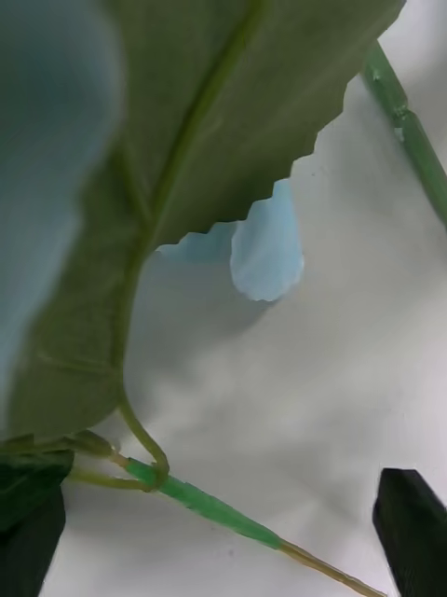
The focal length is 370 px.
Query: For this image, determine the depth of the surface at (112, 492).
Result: ~106 millimeters
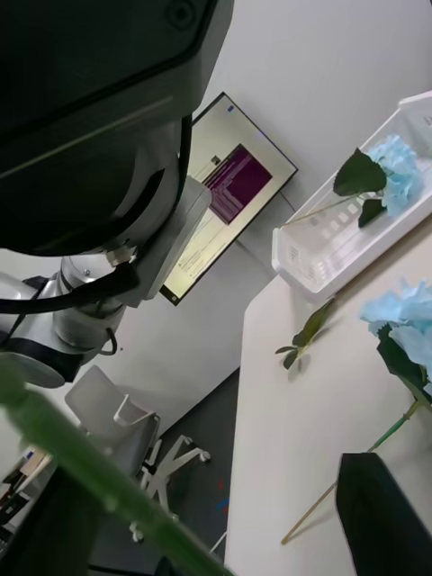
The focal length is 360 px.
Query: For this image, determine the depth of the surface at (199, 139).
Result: ~2055 millimeters
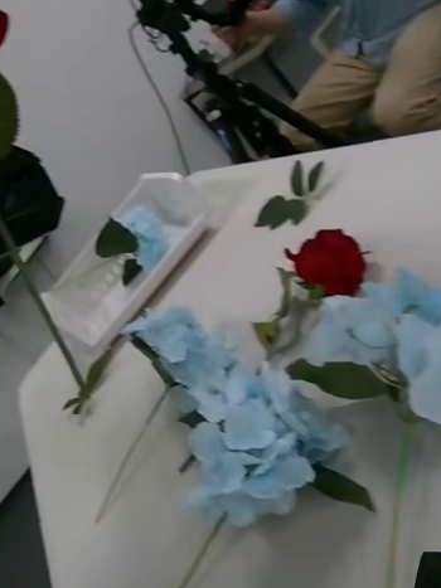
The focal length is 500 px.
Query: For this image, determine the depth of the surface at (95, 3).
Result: ~2384 millimeters
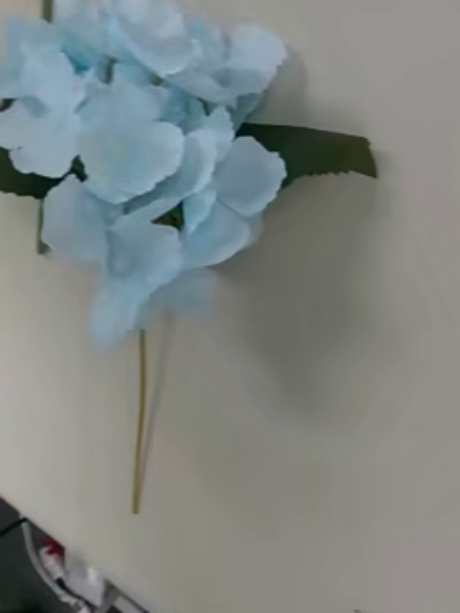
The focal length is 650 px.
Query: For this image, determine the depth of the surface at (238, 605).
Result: ~363 millimeters
